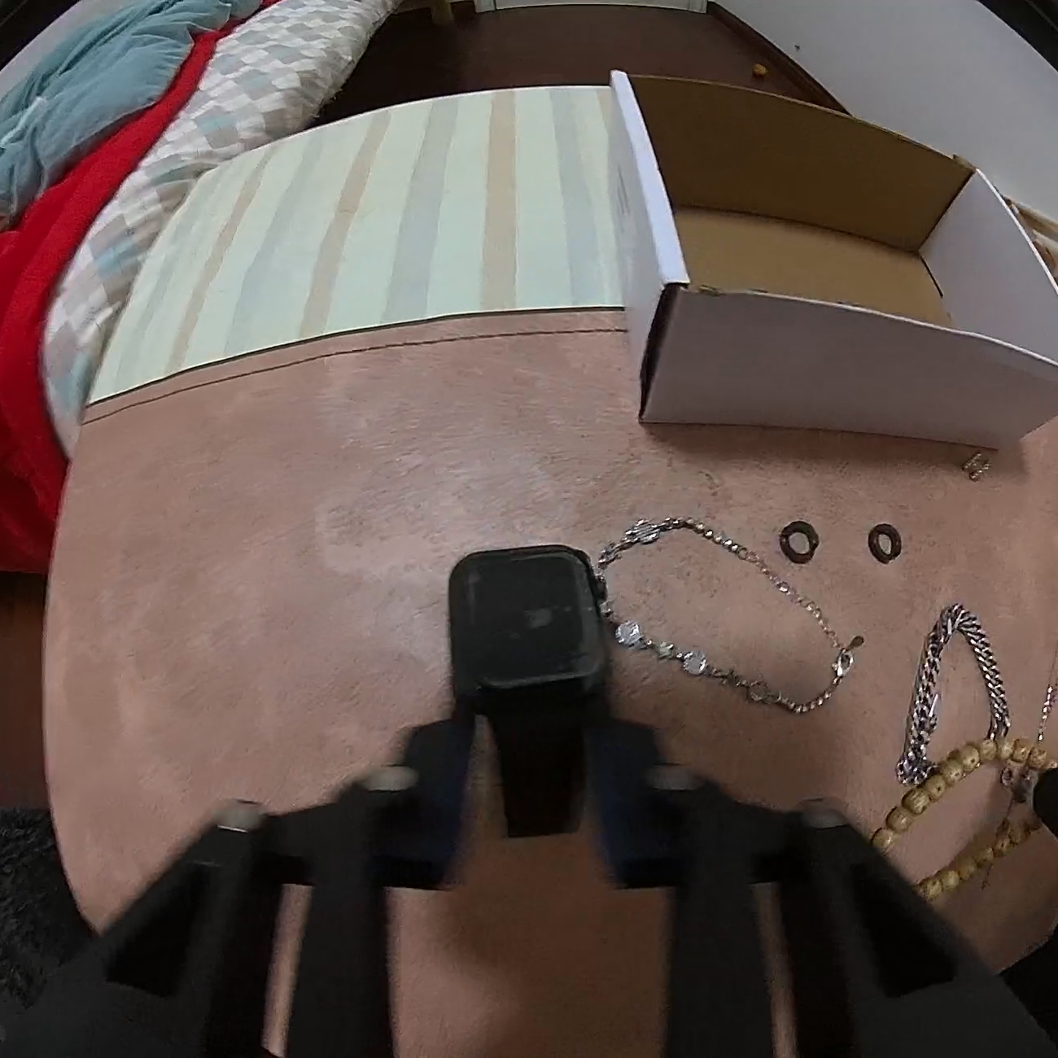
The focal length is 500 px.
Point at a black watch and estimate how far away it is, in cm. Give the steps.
Position in the image: (530, 648)
Edges: (455, 696), (604, 686)
Apparent span = √((604 - 455)² + (696 - 686)²) = 149 px
Actual span ≈ 3.2 cm
Distance from the camera = focal length · actual span / apparent span = 500 · 3.2 / 149 = 10.7 cm
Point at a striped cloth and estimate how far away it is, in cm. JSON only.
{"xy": [457, 203], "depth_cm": 19.1}
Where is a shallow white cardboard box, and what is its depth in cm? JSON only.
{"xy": [760, 358], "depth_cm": 12.2}
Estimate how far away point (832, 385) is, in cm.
12.9
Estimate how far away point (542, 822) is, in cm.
12.4
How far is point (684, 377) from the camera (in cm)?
13.3
